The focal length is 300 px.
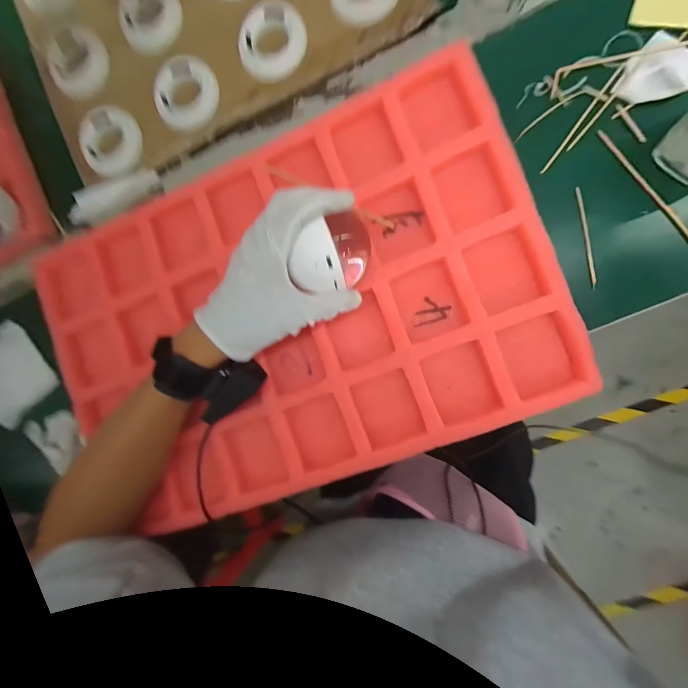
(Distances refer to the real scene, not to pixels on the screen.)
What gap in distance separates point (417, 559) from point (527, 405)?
0.20 metres

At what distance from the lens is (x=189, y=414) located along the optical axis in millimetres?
286

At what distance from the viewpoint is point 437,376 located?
281mm

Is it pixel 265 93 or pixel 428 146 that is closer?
pixel 428 146

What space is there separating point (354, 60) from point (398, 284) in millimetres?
241

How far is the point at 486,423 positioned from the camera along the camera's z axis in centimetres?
27.0

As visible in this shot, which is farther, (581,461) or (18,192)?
(581,461)

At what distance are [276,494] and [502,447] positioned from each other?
0.37m

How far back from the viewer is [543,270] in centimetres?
25.8

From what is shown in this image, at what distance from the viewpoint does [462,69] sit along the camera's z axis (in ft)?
0.87

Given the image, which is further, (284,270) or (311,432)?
(311,432)

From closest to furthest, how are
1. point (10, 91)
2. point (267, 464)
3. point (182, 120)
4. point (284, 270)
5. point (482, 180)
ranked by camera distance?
point (284, 270) → point (482, 180) → point (267, 464) → point (182, 120) → point (10, 91)

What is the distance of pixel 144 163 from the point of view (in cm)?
32.7

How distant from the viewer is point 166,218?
0.989ft

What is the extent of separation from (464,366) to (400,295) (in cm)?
8.9

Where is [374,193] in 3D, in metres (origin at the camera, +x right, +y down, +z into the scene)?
(0.028, -0.141, 0.284)

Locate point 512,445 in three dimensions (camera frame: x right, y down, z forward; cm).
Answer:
(27.7, 16.6, 49.9)

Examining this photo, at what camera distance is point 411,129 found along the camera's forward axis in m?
0.27

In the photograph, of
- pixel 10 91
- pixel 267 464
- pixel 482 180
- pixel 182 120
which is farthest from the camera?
pixel 10 91

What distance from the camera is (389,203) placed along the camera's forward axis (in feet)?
0.93

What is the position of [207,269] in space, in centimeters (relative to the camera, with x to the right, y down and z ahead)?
(-13.4, -7.3, 29.9)

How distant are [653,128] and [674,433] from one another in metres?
1.10

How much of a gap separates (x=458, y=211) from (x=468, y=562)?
0.38 m
